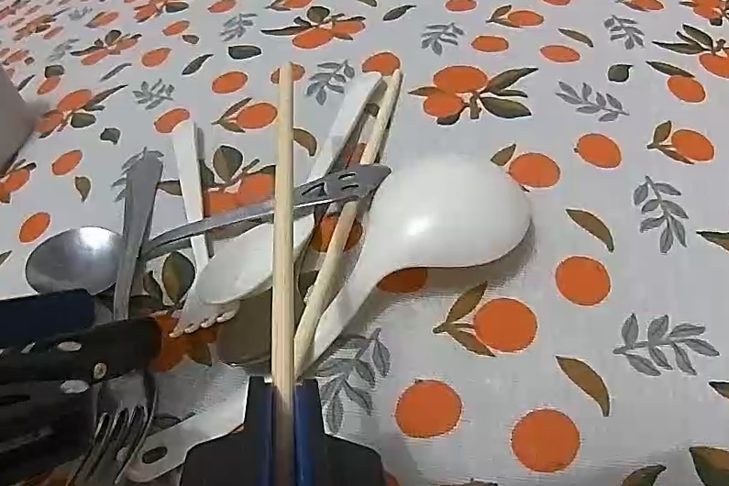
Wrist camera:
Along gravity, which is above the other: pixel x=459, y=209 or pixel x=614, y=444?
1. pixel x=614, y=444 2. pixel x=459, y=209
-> 2. pixel x=459, y=209
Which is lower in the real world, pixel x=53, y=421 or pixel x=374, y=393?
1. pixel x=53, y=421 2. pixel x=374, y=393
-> 2. pixel x=374, y=393
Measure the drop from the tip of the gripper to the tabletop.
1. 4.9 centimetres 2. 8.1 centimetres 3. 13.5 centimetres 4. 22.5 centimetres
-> 1. 4.9 centimetres
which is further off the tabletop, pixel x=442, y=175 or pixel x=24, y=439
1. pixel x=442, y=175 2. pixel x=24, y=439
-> 2. pixel x=24, y=439
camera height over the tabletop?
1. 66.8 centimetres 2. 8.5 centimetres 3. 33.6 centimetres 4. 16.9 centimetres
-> 4. 16.9 centimetres
